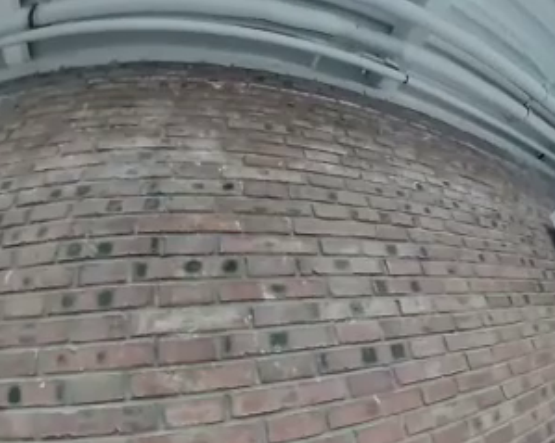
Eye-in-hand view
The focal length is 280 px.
Question: Estimate the distance from the camera to the surface at x=327, y=310. Measure in millimeters. Return JSON.
Answer: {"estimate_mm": 605}

Question: Depth of the surface at x=283, y=280 from the viewer in millimeters? Return JSON.
Answer: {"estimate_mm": 640}

Question: how far away is the surface at x=182, y=199 from the camera in this shot
Measure in millimeters. Return JSON.
Answer: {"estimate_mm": 747}

Question: From the viewpoint of this shot, is the surface at x=515, y=128 under 600 millimeters away? Return JSON.
Answer: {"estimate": false}

Question: Depth reading at the surface at x=223, y=126 in millimeters? Return JSON.
Answer: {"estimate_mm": 961}

Question: Tell me by how much the surface at x=394, y=69 is farther from the camera than the surface at x=169, y=165. Measure in millimeters. Return JSON.
Answer: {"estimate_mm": 424}

